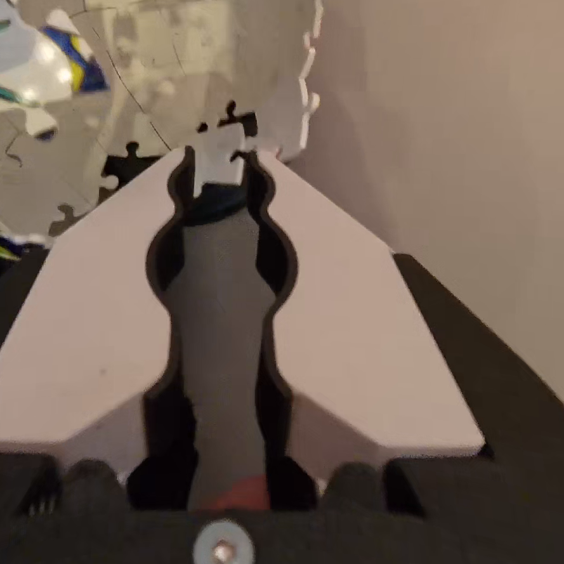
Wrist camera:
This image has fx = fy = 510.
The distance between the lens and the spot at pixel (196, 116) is 10.2 centimeters.
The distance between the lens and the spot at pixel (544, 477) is 6.9 centimeters.
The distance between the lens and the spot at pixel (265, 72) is 10.8 centimeters.
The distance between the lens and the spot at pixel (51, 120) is 8.6 centimeters.
